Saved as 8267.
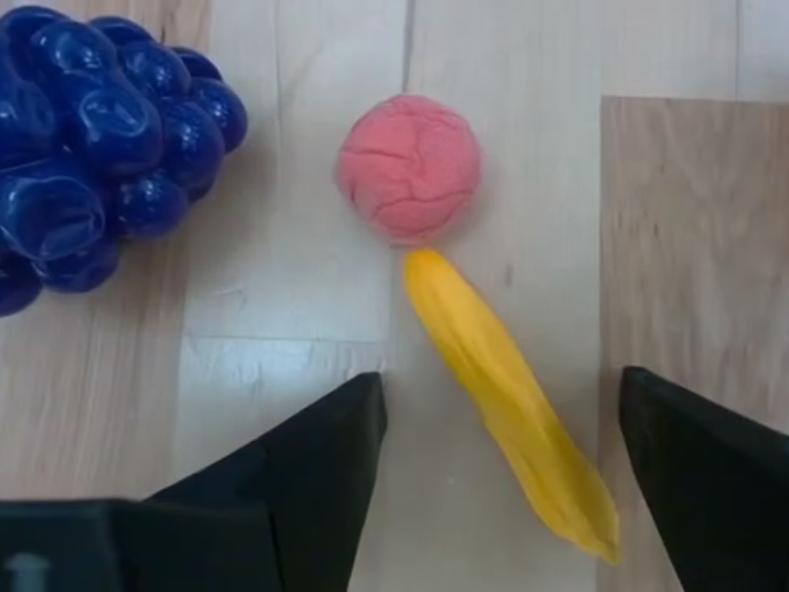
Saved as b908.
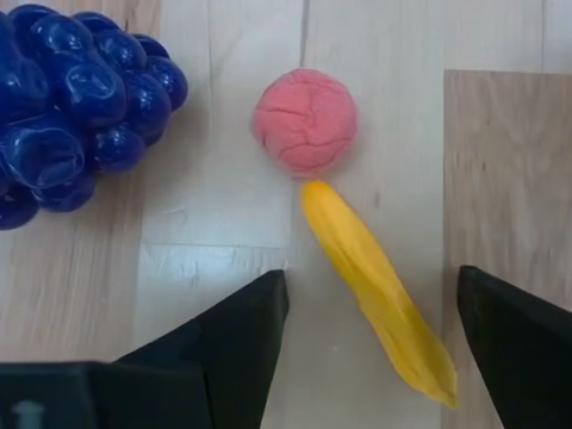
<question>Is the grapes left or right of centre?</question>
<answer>left</answer>
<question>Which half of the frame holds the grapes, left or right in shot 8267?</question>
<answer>left</answer>
